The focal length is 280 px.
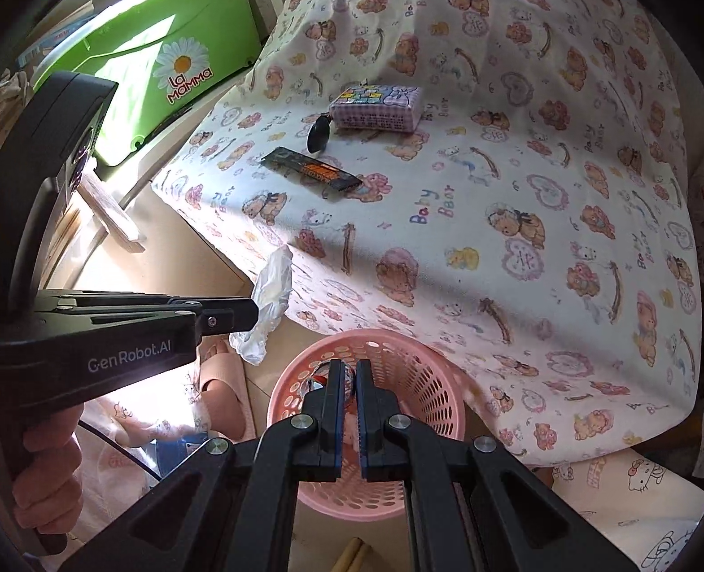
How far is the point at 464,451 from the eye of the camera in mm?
64

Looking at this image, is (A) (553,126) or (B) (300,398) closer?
(A) (553,126)

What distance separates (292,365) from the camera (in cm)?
34.1

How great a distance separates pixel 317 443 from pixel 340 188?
0.15 meters

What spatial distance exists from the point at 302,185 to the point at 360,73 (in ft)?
0.55

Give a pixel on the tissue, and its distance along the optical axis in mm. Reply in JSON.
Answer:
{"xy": [271, 290], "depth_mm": 165}

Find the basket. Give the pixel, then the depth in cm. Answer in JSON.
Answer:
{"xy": [421, 366], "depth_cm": 35.1}

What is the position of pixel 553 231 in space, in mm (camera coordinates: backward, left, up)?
(-133, -123, 34)

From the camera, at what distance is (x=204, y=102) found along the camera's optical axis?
348 mm

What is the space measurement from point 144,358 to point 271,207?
143mm

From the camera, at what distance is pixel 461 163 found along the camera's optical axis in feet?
0.57

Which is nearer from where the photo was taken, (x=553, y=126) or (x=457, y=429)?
(x=553, y=126)

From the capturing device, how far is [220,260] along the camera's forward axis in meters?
0.53

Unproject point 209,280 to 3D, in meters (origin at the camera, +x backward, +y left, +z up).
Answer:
(-0.528, 0.302, 0.013)

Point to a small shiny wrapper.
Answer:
(317, 381)

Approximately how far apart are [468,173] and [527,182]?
0.147 ft

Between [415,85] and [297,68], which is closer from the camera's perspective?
[415,85]

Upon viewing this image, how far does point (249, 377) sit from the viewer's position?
22.55 inches

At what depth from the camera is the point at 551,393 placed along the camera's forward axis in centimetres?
18.0

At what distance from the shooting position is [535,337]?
0.11 metres
